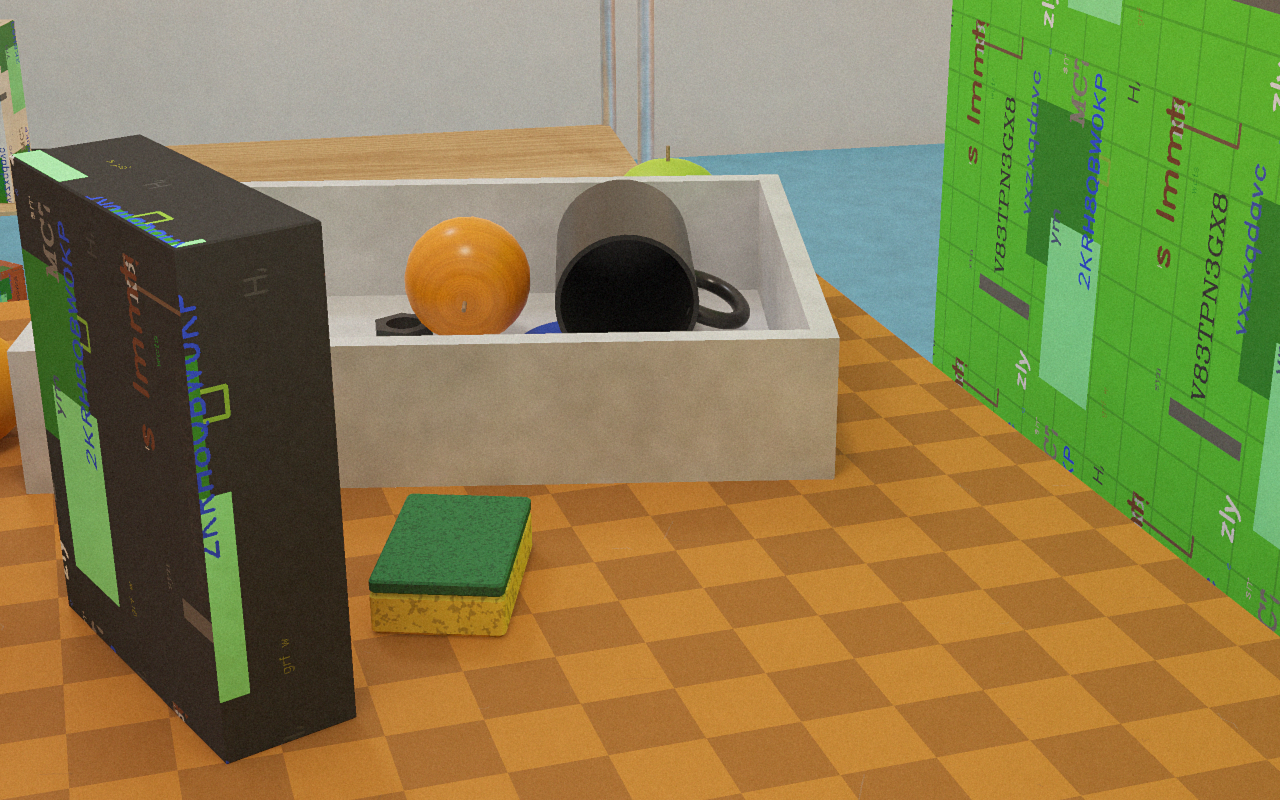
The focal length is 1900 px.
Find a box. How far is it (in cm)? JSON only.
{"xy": [192, 433], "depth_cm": 66.1}
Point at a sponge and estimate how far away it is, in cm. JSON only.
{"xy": [452, 566], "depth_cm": 80.6}
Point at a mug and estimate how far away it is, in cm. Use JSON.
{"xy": [633, 268], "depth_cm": 116.2}
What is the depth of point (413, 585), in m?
0.793
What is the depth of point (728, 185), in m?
1.187
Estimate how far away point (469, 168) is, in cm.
235.2
